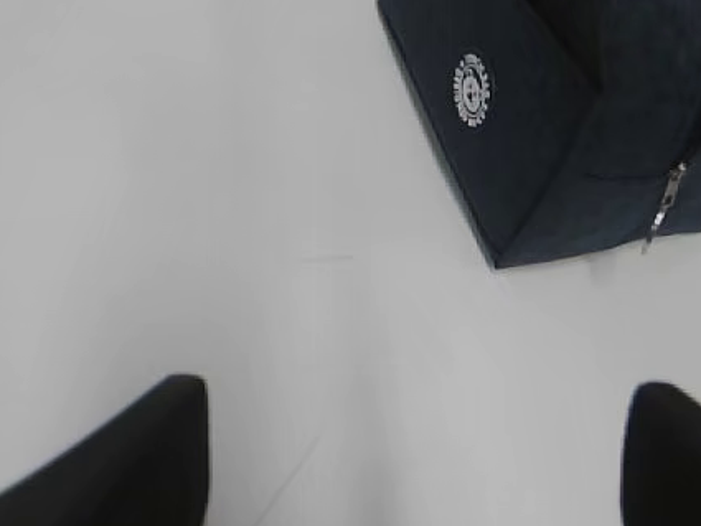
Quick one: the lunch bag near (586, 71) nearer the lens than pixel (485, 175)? Yes
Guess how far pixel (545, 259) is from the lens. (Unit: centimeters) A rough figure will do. It's roughly 25 centimeters from the lens.
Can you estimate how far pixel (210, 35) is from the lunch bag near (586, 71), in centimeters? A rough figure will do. It comes to 17 centimeters.
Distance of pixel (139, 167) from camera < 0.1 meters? No
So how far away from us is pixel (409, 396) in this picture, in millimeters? I'd say 235 millimeters.
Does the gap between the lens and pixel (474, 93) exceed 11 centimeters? Yes
